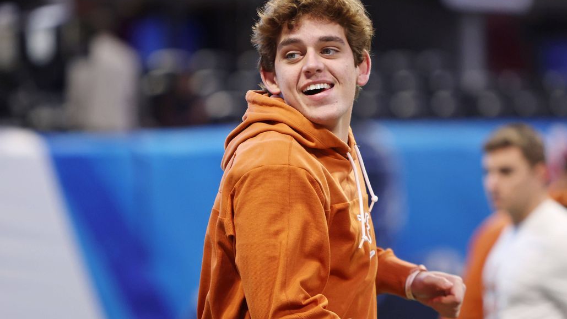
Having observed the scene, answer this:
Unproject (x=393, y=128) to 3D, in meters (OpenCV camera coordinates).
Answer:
(0.83, -0.23, 12.94)

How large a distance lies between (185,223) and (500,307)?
3.19 m

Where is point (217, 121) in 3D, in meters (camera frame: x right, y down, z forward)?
(-0.61, -0.35, 15.61)

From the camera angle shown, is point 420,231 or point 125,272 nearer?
point 125,272

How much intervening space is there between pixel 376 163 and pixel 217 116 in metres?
3.85

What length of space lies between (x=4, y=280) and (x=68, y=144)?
3.35ft

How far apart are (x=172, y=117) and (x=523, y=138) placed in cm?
707

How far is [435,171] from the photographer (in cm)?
1297

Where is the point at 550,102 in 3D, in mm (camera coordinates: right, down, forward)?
(3449, -733, 21962)

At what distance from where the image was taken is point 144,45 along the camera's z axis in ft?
93.1

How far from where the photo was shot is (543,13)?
36965mm

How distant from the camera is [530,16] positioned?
3690 centimetres

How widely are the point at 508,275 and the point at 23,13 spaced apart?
41.2 feet

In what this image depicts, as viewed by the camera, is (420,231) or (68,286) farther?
(420,231)

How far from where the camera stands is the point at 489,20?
1322 inches

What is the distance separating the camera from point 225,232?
14.0 ft

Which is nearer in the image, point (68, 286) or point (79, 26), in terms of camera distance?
point (68, 286)

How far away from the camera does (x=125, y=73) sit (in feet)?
50.2

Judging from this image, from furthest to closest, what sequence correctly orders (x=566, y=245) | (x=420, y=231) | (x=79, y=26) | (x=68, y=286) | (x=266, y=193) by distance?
(x=79, y=26) → (x=420, y=231) → (x=68, y=286) → (x=566, y=245) → (x=266, y=193)

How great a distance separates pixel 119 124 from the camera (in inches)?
595

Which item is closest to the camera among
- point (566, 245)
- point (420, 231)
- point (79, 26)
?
point (566, 245)

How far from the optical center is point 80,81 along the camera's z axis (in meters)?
15.0

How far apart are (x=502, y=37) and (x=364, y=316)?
30.5 m
